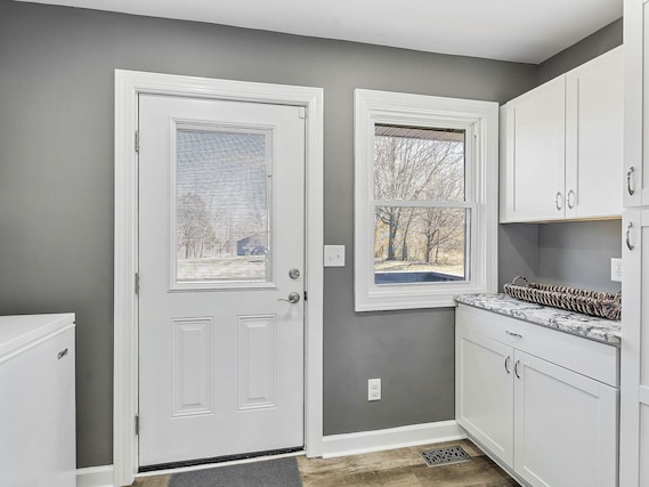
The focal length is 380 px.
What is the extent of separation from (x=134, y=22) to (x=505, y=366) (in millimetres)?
2608

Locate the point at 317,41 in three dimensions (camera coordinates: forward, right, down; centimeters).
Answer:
(218, -4, -116)

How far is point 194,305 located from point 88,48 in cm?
141

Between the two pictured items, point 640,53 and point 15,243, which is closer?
point 640,53

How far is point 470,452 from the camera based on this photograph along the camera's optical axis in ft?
7.47

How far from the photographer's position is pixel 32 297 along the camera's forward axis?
5.93 ft

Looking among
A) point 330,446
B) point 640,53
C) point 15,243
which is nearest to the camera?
point 640,53

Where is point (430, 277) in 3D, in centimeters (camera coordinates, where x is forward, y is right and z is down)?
(244, 67, 22)

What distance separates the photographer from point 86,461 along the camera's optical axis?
188cm

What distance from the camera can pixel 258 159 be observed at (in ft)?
7.01

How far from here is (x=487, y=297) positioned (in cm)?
233

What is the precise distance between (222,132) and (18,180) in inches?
39.9

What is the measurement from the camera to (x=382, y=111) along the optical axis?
2276 millimetres

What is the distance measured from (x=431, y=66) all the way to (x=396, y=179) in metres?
0.73

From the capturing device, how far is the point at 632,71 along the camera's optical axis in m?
1.42

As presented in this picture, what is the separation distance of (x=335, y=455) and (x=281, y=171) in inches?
65.4

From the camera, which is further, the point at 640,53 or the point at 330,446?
the point at 330,446

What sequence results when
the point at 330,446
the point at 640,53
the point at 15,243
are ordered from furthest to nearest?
the point at 330,446 > the point at 15,243 > the point at 640,53

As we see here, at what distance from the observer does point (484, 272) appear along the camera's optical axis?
2473 millimetres

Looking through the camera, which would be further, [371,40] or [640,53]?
[371,40]

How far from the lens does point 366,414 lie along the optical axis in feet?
7.48

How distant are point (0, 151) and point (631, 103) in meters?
2.69

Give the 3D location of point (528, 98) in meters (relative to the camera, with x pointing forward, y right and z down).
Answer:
(2.23, 1.17, -0.83)
